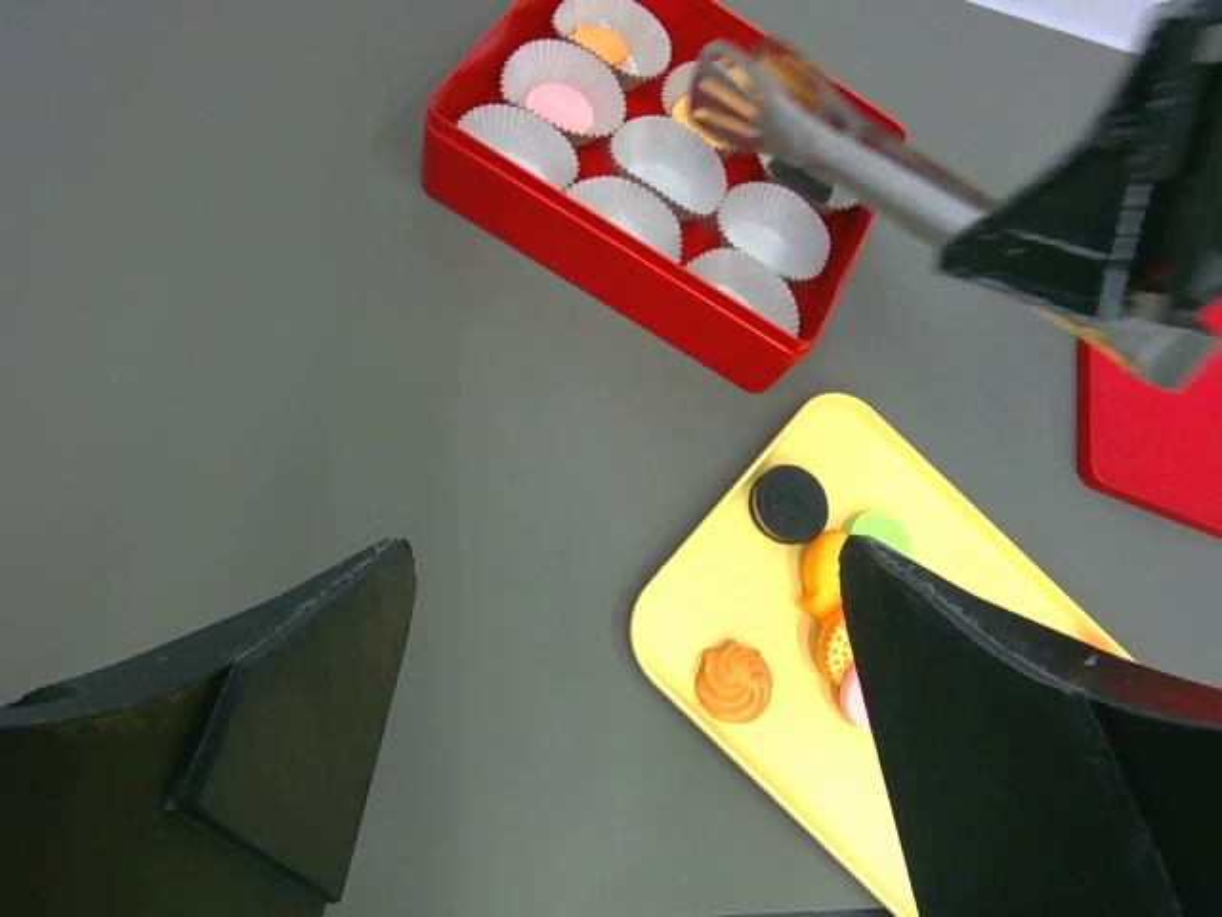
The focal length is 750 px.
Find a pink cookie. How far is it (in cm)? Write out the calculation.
Position in the image: (558, 104)
Edge pixels: (530, 87), (592, 123)
Size in the image = √((592 - 530)² + (123 - 87)²) = 72 px
True size ≈ 4.4 cm
Depth = focal length × true size / size in the image = 750 × 4.4 / 72 = 45.8 cm
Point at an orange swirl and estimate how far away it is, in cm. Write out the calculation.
Position in the image: (732, 679)
Edge pixels: (724, 718), (744, 647)
Size in the image = √((744 - 724)² + (718 - 647)²) = 74 px
True size ≈ 3.8 cm
Depth = focal length × true size / size in the image = 750 × 3.8 / 74 = 38.5 cm
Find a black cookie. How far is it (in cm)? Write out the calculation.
Position in the image: (787, 495)
Edge pixels: (788, 467), (788, 543)
Size in the image = 543 - 467 = 76 px
True size ≈ 4.5 cm
Depth = focal length × true size / size in the image = 750 × 4.5 / 76 = 44.4 cm
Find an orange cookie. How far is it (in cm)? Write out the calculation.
Position in the image: (821, 562)
Edge pixels: (816, 617), (826, 532)
Size in the image = √((826 - 816)² + (617 - 532)²) = 86 px
True size ≈ 4.8 cm
Depth = focal length × true size / size in the image = 750 × 4.8 / 86 = 41.9 cm
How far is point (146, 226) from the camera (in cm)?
38.7
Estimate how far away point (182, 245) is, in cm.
38.9
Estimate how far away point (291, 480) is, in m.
0.37
